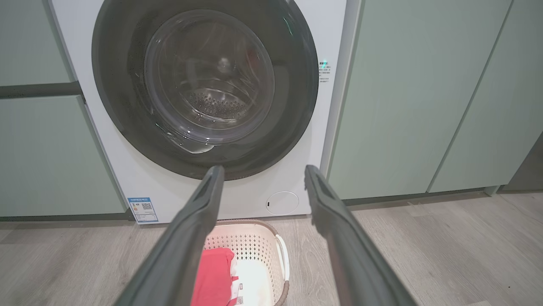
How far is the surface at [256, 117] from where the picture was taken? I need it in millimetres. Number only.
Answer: 552
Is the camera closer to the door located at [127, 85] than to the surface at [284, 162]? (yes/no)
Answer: yes
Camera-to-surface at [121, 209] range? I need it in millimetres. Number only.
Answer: 662
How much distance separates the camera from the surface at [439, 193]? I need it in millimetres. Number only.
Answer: 828
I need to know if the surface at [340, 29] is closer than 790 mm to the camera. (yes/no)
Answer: yes
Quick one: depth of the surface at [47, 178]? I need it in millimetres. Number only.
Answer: 573
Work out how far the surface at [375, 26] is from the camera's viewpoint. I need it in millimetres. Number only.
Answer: 468
